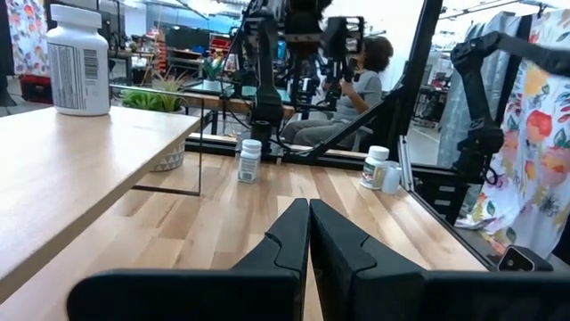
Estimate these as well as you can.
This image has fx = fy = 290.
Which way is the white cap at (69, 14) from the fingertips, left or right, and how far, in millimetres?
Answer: 275 mm to the left
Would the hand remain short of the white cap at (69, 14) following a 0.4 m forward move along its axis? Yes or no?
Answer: no
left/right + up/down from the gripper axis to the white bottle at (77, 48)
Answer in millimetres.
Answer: 269 mm to the left and 68 mm up
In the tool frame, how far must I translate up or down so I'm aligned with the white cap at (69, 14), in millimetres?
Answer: 106 mm up
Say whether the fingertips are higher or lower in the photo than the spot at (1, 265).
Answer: higher
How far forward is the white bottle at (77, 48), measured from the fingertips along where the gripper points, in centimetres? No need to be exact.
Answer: 28 cm
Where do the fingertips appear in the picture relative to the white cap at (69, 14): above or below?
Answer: below
